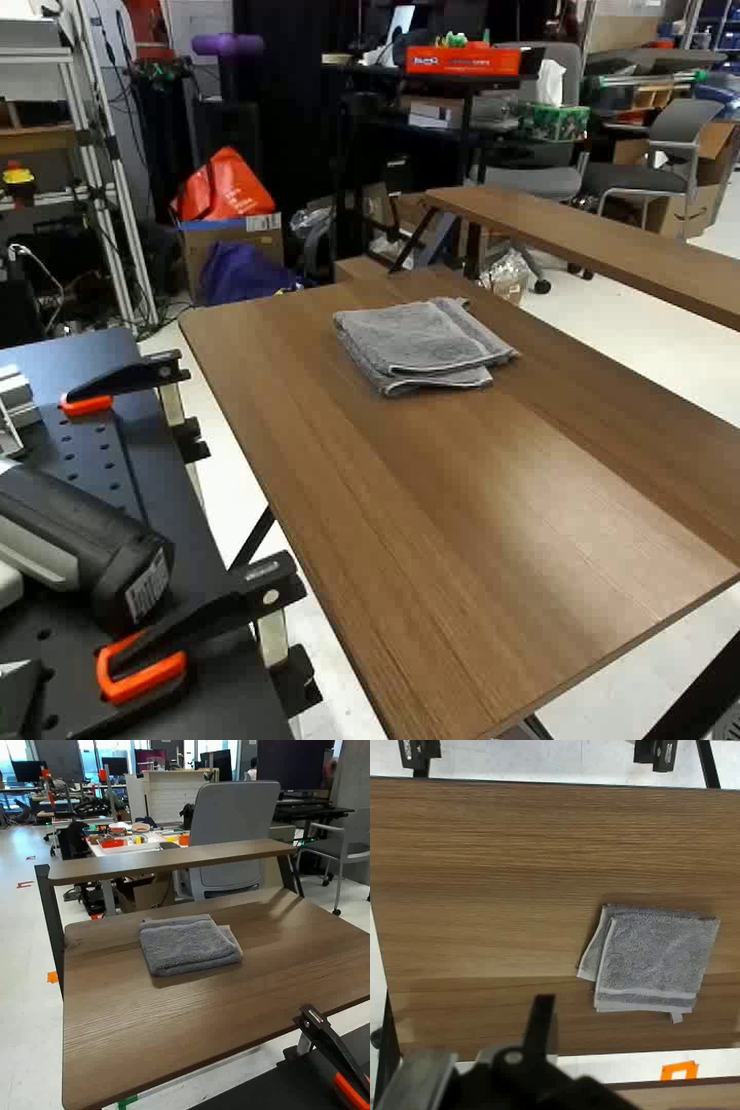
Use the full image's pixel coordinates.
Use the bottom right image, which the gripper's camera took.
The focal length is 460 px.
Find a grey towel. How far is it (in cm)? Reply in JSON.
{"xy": [656, 954], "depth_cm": 72.1}
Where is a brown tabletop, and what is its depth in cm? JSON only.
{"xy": [475, 889], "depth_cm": 63.3}
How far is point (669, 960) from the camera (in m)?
0.729
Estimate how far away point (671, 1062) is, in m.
1.718
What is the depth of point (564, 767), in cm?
115.2
